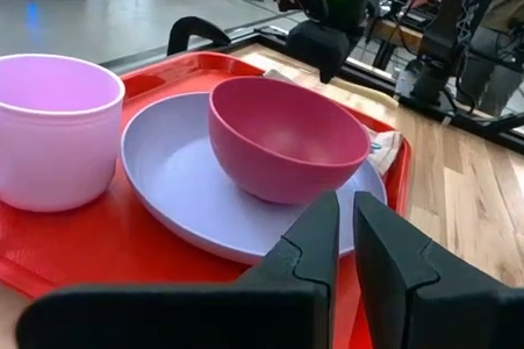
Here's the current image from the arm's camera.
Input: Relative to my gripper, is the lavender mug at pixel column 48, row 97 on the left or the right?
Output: left
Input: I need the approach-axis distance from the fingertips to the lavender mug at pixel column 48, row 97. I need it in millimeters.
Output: around 188 millimeters
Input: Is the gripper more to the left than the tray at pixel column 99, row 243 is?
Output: no
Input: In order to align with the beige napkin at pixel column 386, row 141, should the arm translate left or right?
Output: right
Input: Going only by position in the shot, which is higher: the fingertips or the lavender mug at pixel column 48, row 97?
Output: the lavender mug at pixel column 48, row 97
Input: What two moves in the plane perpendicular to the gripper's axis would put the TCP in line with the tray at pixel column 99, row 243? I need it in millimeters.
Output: left: 165 millimeters, down: 101 millimeters
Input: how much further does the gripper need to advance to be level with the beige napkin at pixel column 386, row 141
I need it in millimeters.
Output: around 407 millimeters
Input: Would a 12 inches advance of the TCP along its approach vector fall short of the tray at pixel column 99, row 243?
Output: no
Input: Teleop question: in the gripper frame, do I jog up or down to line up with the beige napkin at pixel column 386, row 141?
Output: down
